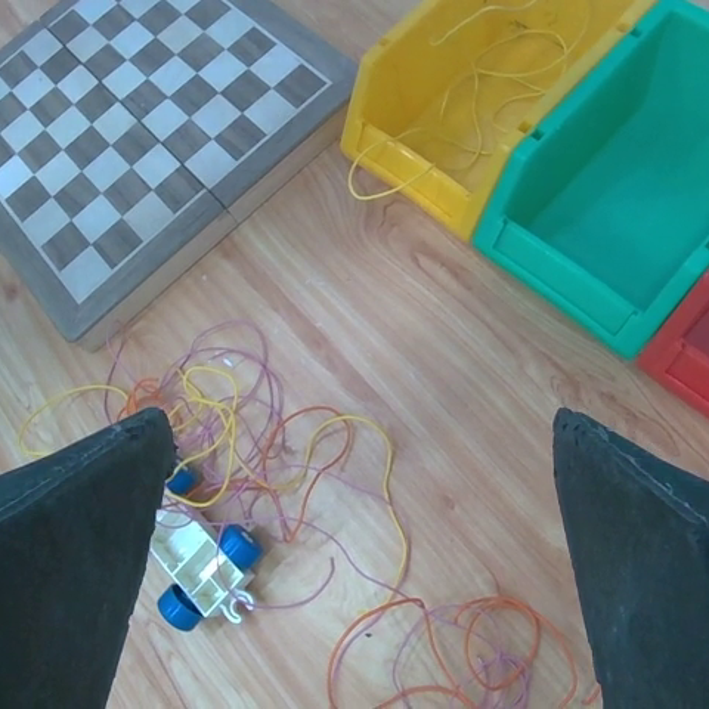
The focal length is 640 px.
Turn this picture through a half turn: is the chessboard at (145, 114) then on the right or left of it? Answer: right
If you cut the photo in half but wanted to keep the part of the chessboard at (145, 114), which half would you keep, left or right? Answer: left
